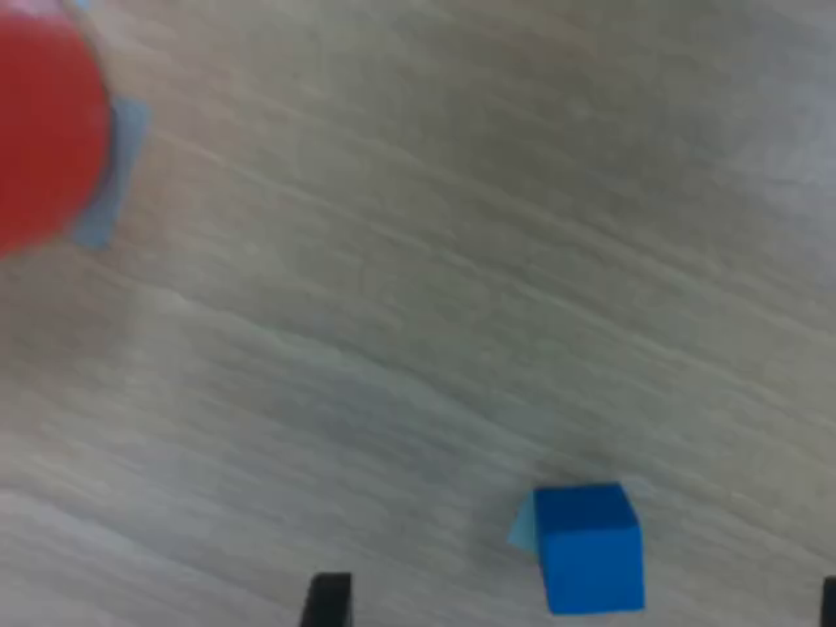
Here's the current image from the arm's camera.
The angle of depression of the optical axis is 76°.
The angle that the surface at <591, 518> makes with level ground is 86°.
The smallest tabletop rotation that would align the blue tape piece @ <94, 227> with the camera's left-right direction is 67°.
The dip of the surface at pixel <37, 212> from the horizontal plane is 84°.
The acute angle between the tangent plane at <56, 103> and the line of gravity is 7°.
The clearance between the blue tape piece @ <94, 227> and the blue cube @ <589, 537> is 14.1 centimetres.
